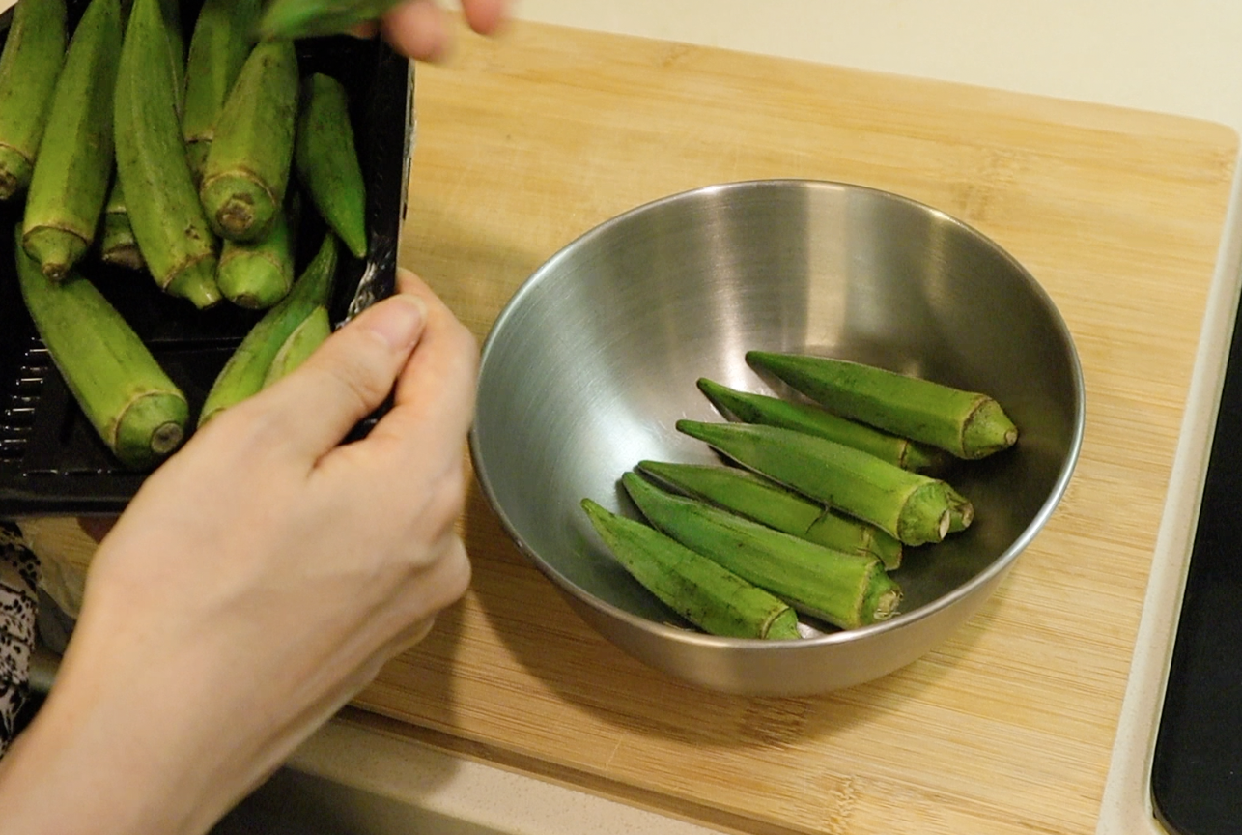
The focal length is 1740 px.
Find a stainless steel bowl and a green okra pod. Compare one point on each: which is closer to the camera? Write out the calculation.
Stainless steel bowl: pixel (704, 320), depth ≈ 65.2 cm
Green okra pod: pixel (773, 560), depth ≈ 56.0 cm
Compare the depths: 56.0 < 65.2
Closer: green okra pod
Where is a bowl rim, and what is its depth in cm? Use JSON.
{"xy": [836, 635], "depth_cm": 49.0}
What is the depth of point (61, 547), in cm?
63.0
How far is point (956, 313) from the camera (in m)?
0.61
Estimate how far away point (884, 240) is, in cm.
62.4
